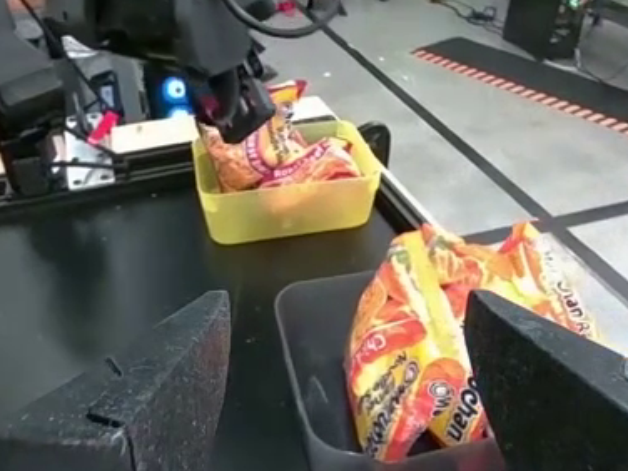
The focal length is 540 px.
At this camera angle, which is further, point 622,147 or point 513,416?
point 622,147

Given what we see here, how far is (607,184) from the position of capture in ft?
7.132

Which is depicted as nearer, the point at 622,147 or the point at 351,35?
the point at 622,147

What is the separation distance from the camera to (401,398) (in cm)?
31.8

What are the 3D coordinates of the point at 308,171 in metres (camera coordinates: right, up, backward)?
(-0.006, 0.064, -0.546)

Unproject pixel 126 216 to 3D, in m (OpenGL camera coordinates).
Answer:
(-0.205, 0.021, -0.591)

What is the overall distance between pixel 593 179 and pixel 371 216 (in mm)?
1942

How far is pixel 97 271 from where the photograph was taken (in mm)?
518

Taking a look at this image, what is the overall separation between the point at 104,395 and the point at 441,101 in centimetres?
286.1

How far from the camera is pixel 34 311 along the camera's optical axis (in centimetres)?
47.5

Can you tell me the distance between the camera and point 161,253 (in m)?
0.543

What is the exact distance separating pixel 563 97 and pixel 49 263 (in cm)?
284.4

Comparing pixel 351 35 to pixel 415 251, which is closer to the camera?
pixel 415 251

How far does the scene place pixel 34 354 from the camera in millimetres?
438

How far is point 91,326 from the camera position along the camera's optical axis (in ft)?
1.523

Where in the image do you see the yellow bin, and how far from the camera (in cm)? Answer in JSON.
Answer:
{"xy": [278, 204], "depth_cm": 52.3}

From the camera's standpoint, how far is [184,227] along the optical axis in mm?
577

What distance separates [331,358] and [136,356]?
37.0cm
